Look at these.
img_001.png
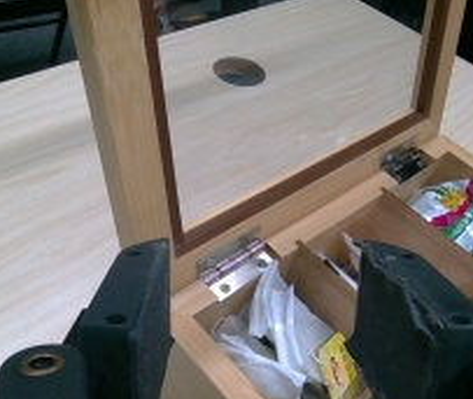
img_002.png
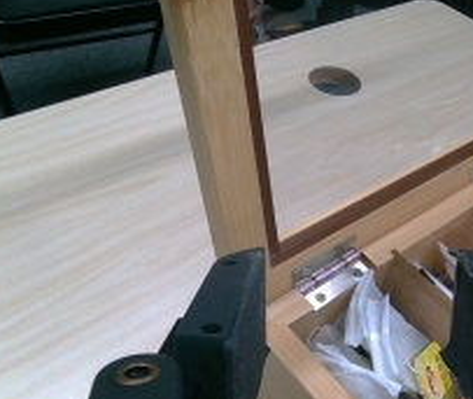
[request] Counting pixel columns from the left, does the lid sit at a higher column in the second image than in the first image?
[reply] yes
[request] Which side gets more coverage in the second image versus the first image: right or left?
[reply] left
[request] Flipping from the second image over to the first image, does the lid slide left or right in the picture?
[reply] left
